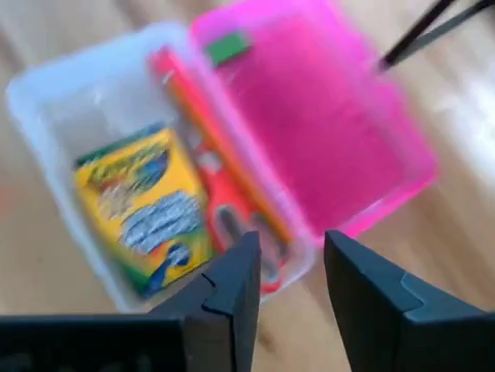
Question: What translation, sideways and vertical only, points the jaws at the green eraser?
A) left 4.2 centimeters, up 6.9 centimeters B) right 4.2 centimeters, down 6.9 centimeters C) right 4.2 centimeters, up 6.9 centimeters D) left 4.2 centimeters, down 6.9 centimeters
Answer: A

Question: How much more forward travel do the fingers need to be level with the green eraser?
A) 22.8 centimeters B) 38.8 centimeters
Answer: A

